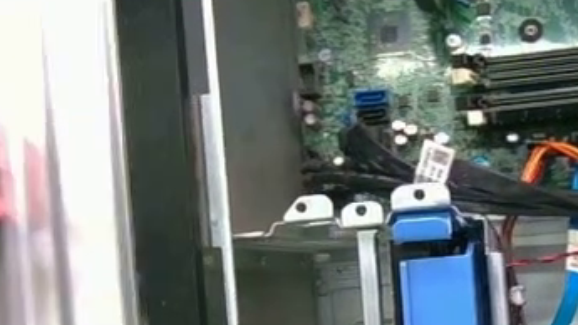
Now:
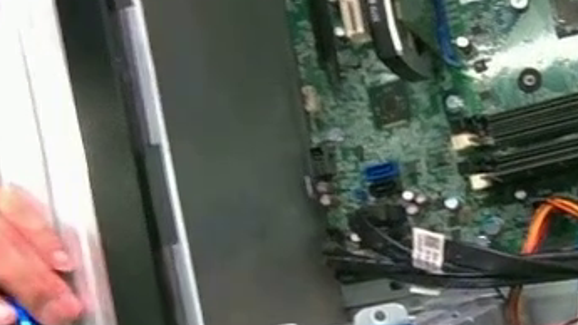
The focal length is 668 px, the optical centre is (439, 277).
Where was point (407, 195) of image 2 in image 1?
[397, 125]
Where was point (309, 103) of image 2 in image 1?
[302, 19]
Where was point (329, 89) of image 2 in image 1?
[324, 9]
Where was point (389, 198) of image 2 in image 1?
[377, 126]
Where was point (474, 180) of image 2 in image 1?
[471, 116]
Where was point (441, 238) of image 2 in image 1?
[451, 154]
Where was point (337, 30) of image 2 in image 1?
out of view
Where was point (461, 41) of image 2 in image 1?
out of view
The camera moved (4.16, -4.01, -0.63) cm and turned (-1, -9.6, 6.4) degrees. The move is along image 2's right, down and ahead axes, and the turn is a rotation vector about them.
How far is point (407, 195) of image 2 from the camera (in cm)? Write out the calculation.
Same point in image 1: (397, 125)
Lens distortion: small
With the camera's turn undone = (397, 125) rotated by (1, 9.6, -6.4) degrees = (492, 112)
Disparity in x = 492 - 407 = 85 px
Pixels from centre = 492 - 439 = 53 px
Depth = (focal length * move right - pixels from centre * move ahead) / disparity = (668 * 4.16 - 53 * (-0.63)) / 85 = (2778.88 - (-33.39)) / 85 = 2812.27 / 85 = 33.1 cm
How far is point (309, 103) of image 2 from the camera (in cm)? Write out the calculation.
Same point in image 1: (302, 19)
Lens distortion: small
With the camera's turn undone = (302, 19) rotated by (1, 9.6, -6.4) degrees = (387, 22)
Disparity in y = 22 - 103 = -81 px
Pixels from centre = 22 - 277 = -255 px
Depth = (focal length * move down - pixels from centre * move ahead) / disparity = (668 * (-4.01) - (-255) * (-0.63)) / (-81) = (-2678.68 - 160.65) / (-81) = -2839.33 / (-81) = 35.1 cm
